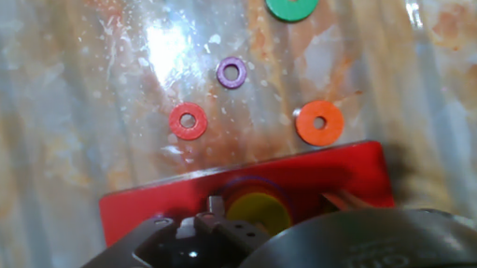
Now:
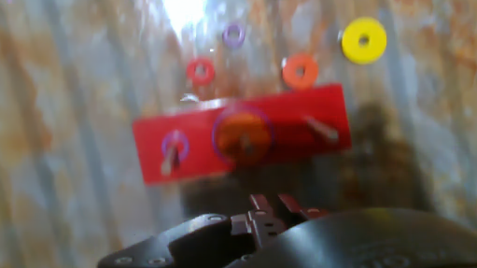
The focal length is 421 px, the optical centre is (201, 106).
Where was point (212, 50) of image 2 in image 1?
[203, 93]
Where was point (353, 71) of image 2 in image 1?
[388, 123]
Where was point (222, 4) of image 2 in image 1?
[216, 33]
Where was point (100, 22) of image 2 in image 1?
[55, 56]
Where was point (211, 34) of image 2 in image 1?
[201, 71]
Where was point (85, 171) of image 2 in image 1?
[27, 258]
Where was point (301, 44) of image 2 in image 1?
[318, 85]
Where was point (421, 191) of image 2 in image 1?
out of view
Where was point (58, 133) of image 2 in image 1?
out of view
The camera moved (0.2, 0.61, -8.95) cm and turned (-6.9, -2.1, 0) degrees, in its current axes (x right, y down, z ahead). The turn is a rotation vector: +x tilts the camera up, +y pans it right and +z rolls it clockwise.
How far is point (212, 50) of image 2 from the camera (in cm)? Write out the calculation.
Same point in image 1: (203, 93)
Lens distortion: small
With the camera's turn undone = (203, 93) rotated by (6.9, 2.1, 0) degrees = (219, 42)
Shift in y = 42 - 50 = -8 px, too small to triangulate
Depth: about 36.0 cm
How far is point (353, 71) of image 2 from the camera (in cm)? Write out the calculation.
Same point in image 1: (388, 123)
Lens distortion: small
With the camera's turn undone = (388, 123) rotated by (6.9, 2.1, 0) degrees = (407, 72)
Shift in x = 407 - 353 = 54 px
Pixels from centre = 407 - 201 = 206 px
Depth = (focal length * move right - pixels from centre * move ahead) / shift = (421 * 0.2 - 206 * (-8.95)) / 54 = (84.2 - (-1843.7)) / 54 = 1927.9 / 54 = 35.7 cm
